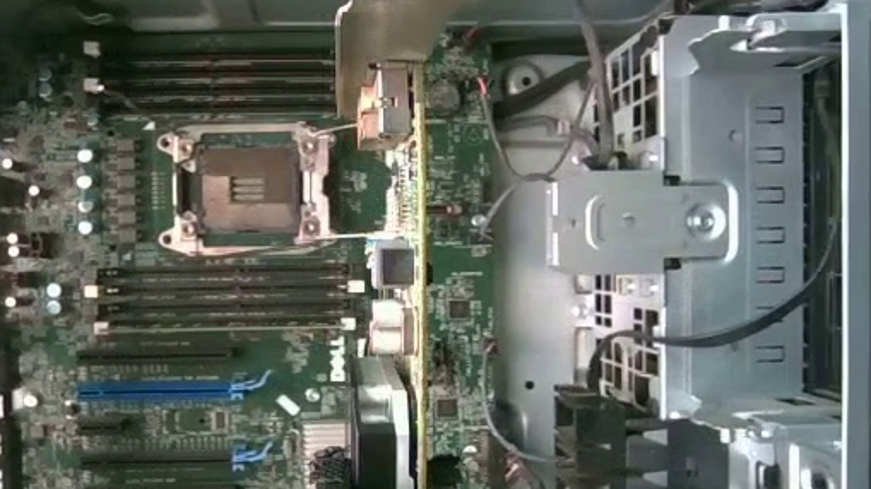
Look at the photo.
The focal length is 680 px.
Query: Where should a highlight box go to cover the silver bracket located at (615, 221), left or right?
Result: right
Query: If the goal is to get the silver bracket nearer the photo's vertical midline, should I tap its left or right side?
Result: right
